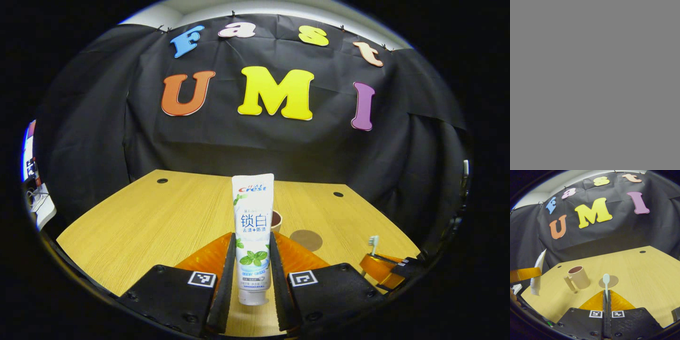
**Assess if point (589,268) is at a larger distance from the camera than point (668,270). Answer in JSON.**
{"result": true}

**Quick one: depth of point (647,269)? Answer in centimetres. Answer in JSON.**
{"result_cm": 29.2}

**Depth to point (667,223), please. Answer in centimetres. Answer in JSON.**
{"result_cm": 38.6}

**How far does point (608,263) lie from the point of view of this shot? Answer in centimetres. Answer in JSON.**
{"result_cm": 52.0}

